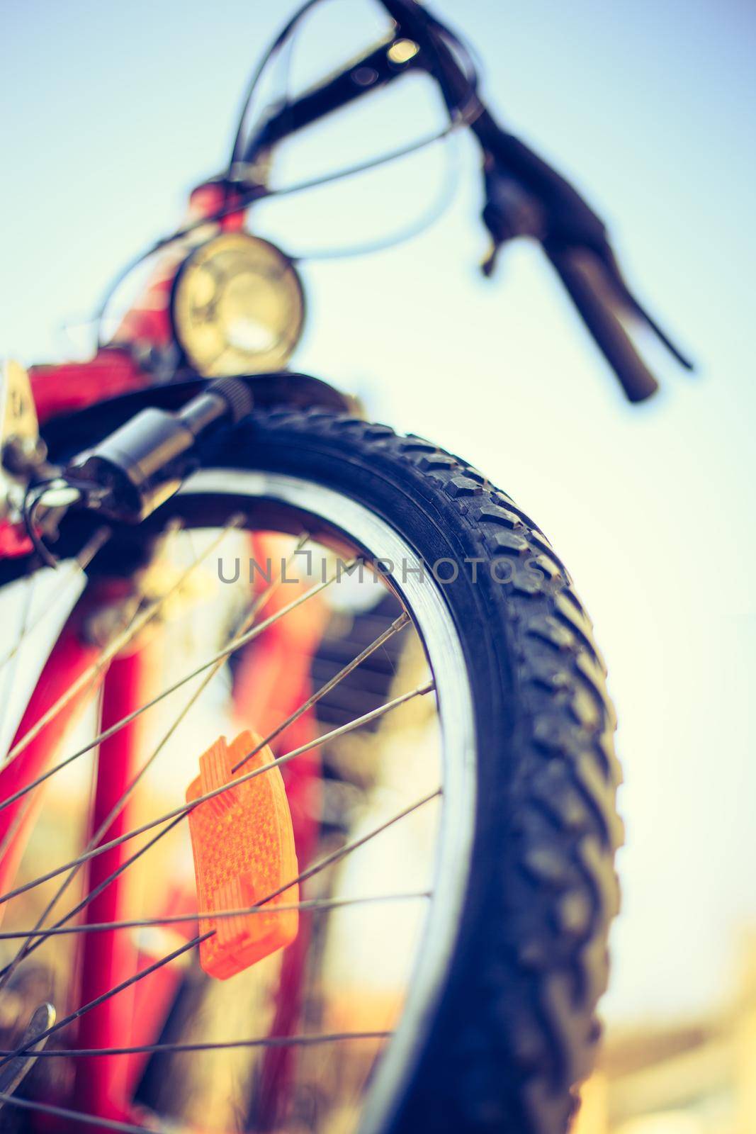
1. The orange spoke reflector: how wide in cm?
4
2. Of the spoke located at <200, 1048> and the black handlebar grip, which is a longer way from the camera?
black handlebar grip
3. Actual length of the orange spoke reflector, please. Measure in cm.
8
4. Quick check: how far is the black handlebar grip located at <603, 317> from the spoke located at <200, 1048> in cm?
39
